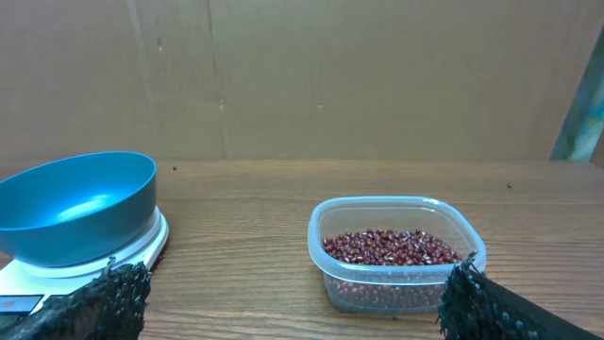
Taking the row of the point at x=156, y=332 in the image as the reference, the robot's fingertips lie above it.
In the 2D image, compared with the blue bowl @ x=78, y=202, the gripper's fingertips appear lower.
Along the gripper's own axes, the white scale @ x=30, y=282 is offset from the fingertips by 0.27m to the left, 0.16m down and 0.16m forward.
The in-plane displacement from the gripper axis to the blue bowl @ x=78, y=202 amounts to 0.29m to the left and 0.13m down.
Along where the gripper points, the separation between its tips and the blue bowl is 0.27m.
